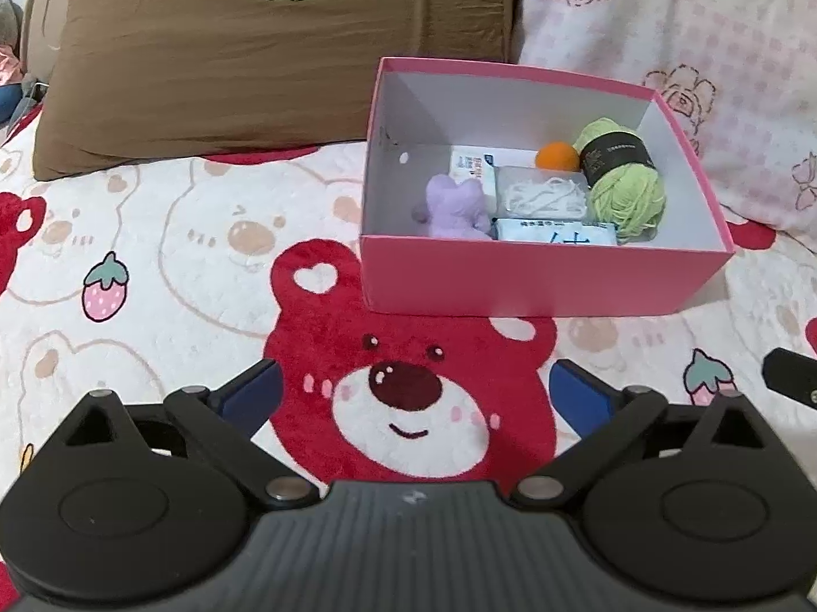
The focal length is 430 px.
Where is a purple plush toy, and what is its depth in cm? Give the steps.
Pixel: (456, 208)
Edges: (426, 207), (485, 207)
Apparent size = 485 - 426 = 59 px
Actual size ≈ 4.9 cm
Distance from the camera = focal length · actual size / apparent size = 430 · 4.9 / 59 = 35.7 cm
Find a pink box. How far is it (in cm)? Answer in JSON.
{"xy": [430, 107], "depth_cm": 41.0}
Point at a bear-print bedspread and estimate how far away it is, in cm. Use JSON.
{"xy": [146, 281], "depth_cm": 35.6}
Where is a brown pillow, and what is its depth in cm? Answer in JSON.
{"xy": [175, 61], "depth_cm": 38.3}
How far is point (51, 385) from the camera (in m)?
0.285
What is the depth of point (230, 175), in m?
0.423
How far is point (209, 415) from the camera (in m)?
0.081
